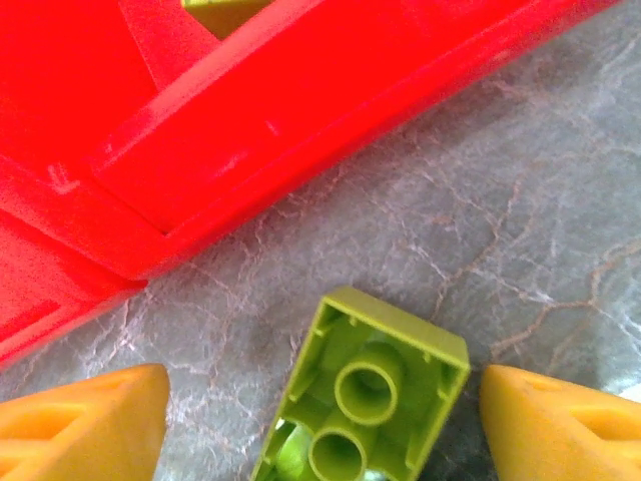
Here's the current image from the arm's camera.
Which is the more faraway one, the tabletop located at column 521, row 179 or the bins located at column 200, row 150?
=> The tabletop.
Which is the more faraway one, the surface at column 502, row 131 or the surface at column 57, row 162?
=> The surface at column 502, row 131.
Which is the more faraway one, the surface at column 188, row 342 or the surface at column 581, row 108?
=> The surface at column 188, row 342.
